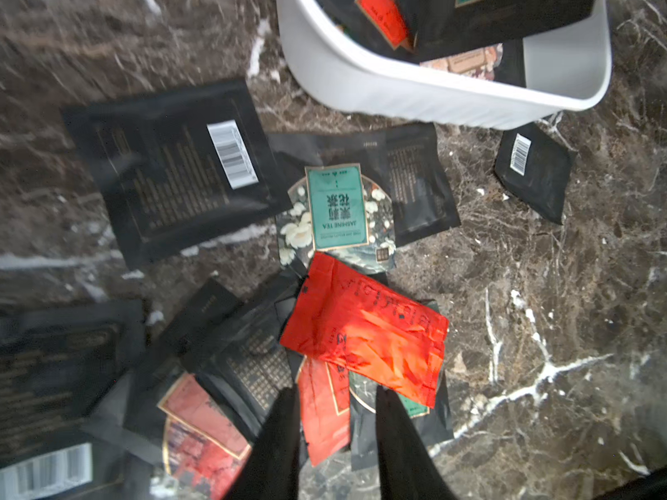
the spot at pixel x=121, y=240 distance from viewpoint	0.143 meters
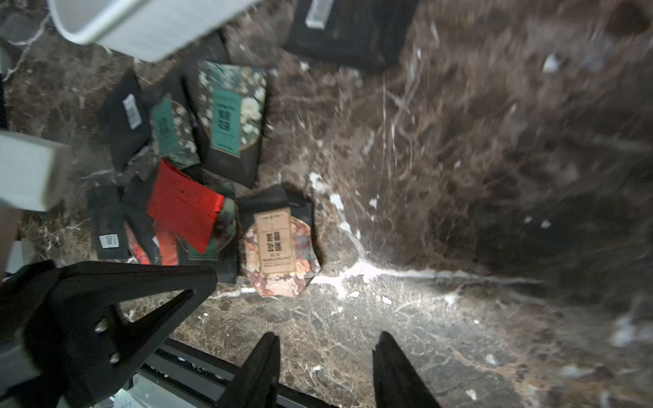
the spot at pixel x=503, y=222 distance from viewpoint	0.134 meters
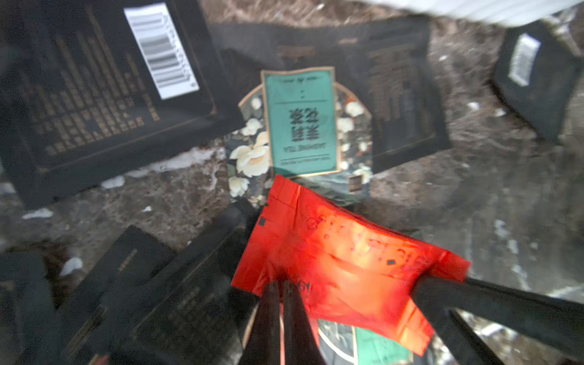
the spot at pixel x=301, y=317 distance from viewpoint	0.073 meters
